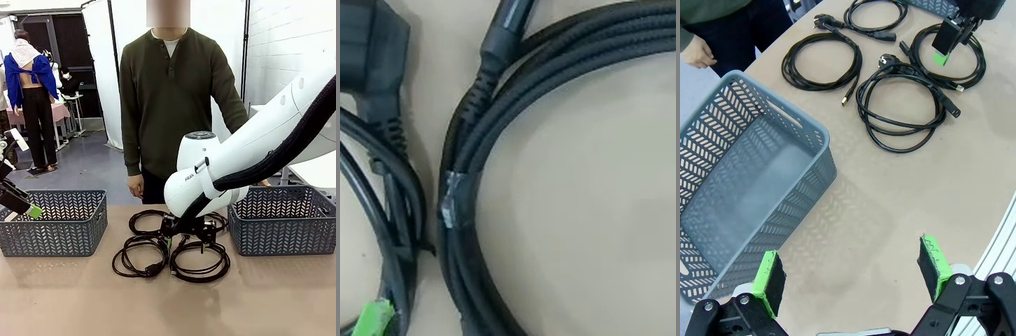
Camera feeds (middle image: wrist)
Operator: I'm checking: the round power plug seen at [356, 35] further than 5in from the camera? (Y/N)
Robot: Y
Operator: please estimate depth for pixel [437, 264]
Robot: Pixel [437, 264] lies at roughly 8.1in from the camera.
Operator: which one is more distant pixel [548, 283] or pixel [379, 152]
Robot: Looking at pixel [548, 283] and pixel [379, 152], the one further back is pixel [548, 283].
Operator: Pixel [496, 212] is how far from the camera?
Robot: The distance between the lens and pixel [496, 212] is 7.7in.
Operator: I want to know how far pixel [658, 68] is from the camera.
Robot: The distance between the lens and pixel [658, 68] is 6.7in.
Operator: Could you estimate how far pixel [490, 227] is from the camera?
Robot: The estimated depth of pixel [490, 227] from the camera is 7.7in.
Operator: Calculate the distance from the round power plug seen at [356, 35] to pixel [490, 227].
Robot: Going straight from the round power plug seen at [356, 35] to pixel [490, 227] covers 3.3in.
Operator: What's the distance to pixel [417, 188] from the camera position?
Robot: The image puts pixel [417, 188] at a depth of 7.2in.
